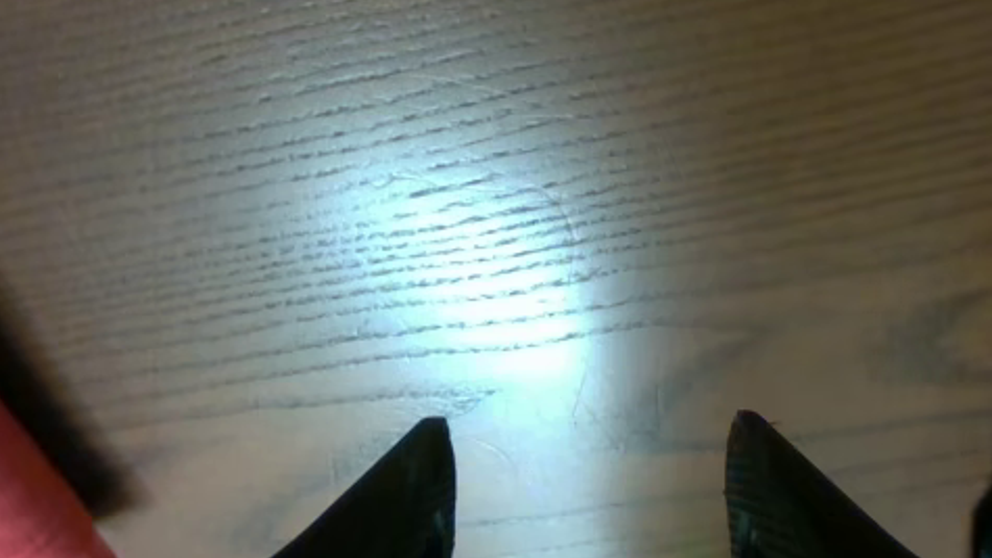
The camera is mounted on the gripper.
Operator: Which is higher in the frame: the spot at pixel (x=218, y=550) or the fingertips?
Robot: the fingertips
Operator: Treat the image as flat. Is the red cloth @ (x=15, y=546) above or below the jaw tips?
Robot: below
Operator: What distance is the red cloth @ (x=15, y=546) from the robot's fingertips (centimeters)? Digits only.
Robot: 20.3
